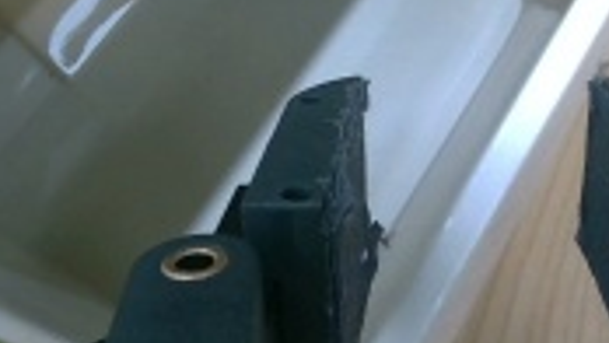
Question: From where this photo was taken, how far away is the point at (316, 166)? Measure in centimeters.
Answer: Somewhere near 8.8 centimeters.

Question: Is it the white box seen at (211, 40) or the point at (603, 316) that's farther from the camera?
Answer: The white box seen at (211, 40) is the more distant one.

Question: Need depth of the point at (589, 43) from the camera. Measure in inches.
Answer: Close to 4.2 inches.

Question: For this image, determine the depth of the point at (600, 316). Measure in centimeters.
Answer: I'd say 16.0 centimeters.

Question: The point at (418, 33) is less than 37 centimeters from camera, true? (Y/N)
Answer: Y

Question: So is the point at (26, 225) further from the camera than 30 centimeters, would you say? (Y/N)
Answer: N

